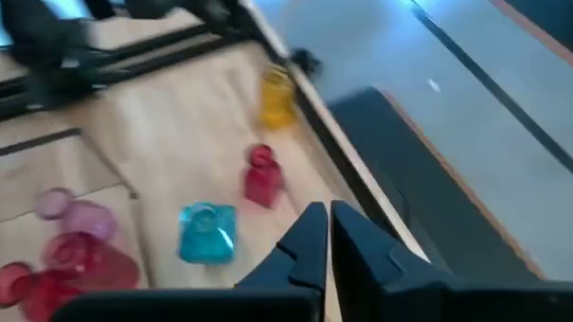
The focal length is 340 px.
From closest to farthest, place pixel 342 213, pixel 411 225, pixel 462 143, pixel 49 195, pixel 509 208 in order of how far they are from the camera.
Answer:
pixel 342 213
pixel 49 195
pixel 411 225
pixel 509 208
pixel 462 143

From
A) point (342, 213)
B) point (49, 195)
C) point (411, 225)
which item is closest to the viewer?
point (342, 213)

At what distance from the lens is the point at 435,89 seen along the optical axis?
176.4 cm

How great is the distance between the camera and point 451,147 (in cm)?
159.0

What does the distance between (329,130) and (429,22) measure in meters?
1.796

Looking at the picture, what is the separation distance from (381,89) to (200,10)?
1.541 meters

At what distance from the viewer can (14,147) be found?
579 mm

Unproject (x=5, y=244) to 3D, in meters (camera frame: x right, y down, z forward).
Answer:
(-0.370, 0.110, 0.459)

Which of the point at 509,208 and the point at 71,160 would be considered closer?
the point at 71,160

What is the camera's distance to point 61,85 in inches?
23.84

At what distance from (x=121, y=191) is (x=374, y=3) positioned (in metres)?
2.058

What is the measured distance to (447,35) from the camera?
1.967 meters

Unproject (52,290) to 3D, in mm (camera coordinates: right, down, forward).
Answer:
(-248, 138, 368)

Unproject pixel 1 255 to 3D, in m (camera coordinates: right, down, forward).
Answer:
(-0.369, 0.123, 0.451)

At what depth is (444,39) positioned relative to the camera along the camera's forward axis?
1.948 metres

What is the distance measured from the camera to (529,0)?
2.119 metres

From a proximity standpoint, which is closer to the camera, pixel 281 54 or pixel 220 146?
pixel 220 146

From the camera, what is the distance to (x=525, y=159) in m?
1.570

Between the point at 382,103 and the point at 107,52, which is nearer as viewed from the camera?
the point at 107,52

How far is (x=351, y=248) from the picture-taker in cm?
7.5

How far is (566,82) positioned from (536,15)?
0.536 metres

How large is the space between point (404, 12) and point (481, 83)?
65.0 centimetres

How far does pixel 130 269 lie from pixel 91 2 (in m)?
0.756
